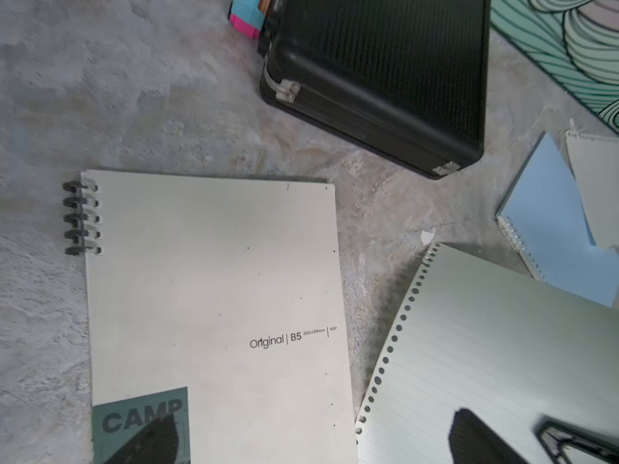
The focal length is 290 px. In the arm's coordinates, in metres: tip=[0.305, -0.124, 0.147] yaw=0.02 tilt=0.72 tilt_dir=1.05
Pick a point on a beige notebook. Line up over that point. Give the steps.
Beige notebook: pixel (217, 305)
Where the gripper would land: (238, 347)
Gap right in the image ~ -0.016 m
Gap up in the image ~ 0.030 m
Image right, in the arm's axes = (cos(yaw), sin(yaw)) = (cos(0.02), sin(0.02)) = (1.000, 0.020)
Image up, in the arm's axes = (-sin(yaw), cos(yaw)) = (-0.020, 1.000)
Move = gap right * image right + gap up * image up = -0.016 * (1.000, 0.020) + 0.030 * (-0.020, 1.000) = (-0.017, 0.030) m
Goal = tip + move = (0.305, -0.124) + (-0.017, 0.030) = (0.288, -0.094) m
Distance to move = sqrt((-0.017)**2 + 0.030**2) = 0.034 m
Lined up already (within 0.02 m)? 0.034 >= 0.02, so no
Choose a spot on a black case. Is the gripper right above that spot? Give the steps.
Black case: pixel (375, 70)
Where the gripper would land: (238, 347)
Gap right in the image ~ 0.089 m
Gap up in the image ~ 0.201 m
Image right, in the arm's axes = (cos(yaw), sin(yaw)) = (cos(0.02), sin(0.02)) = (1.000, 0.020)
Image up, in the arm's axes = (-sin(yaw), cos(yaw)) = (-0.020, 1.000)
Move = gap right * image right + gap up * image up = 0.089 * (1.000, 0.020) + 0.201 * (-0.020, 1.000) = (0.085, 0.203) m
Goal = tip + move = (0.305, -0.124) + (0.085, 0.203) = (0.390, 0.079) m
Distance to move = sqrt(0.085**2 + 0.203**2) = 0.220 m
Lined up (within 0.02 m)? 0.220 >= 0.02, so no
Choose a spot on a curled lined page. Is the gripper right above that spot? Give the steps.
Curled lined page: pixel (487, 359)
Where the gripper would land: (238, 347)
Gap right in the image ~ 0.190 m
Gap up in the image ~ -0.012 m
Image right, in the arm's axes = (cos(yaw), sin(yaw)) = (cos(0.02), sin(0.02)) = (1.000, 0.020)
Image up, in the arm's axes = (-sin(yaw), cos(yaw)) = (-0.020, 1.000)
Move = gap right * image right + gap up * image up = 0.190 * (1.000, 0.020) + (-0.012) * (-0.020, 1.000) = (0.190, -0.008) m
Goal = tip + move = (0.305, -0.124) + (0.190, -0.008) = (0.495, -0.132) m
Distance to move = sqrt(0.190**2 + (-0.008)**2) = 0.190 m
Lined up (within 0.02 m)? 0.190 >= 0.02, so no
